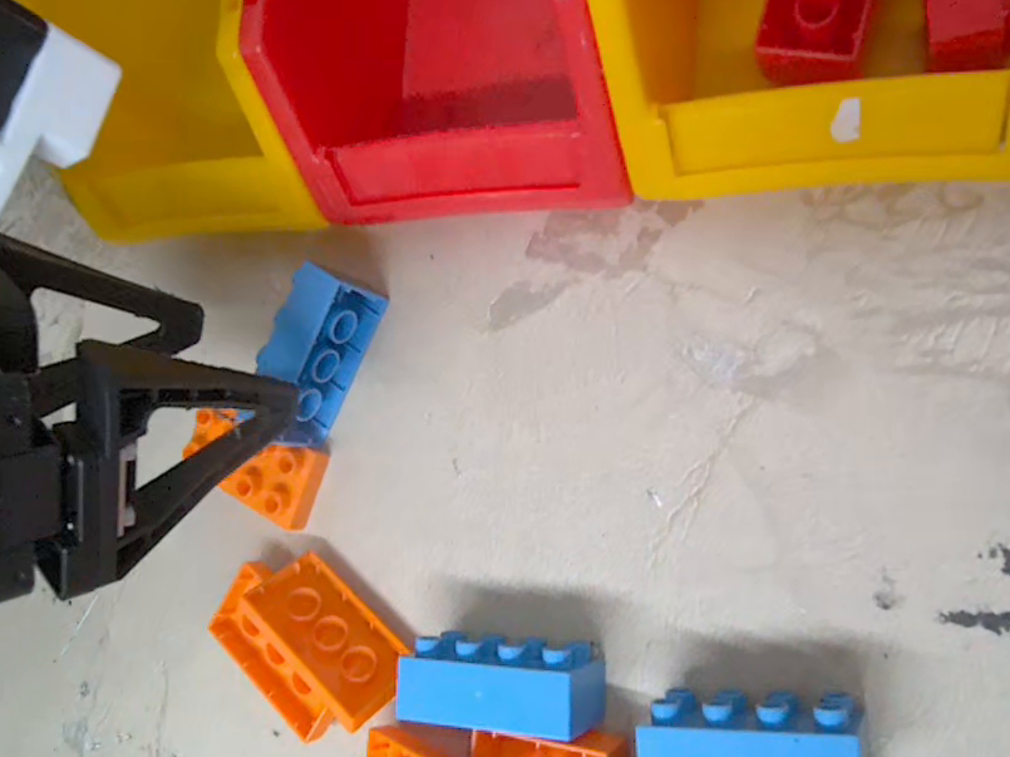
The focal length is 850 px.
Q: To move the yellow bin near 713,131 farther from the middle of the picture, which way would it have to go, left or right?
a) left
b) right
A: b
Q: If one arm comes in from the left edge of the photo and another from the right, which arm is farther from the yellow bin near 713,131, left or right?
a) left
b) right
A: a
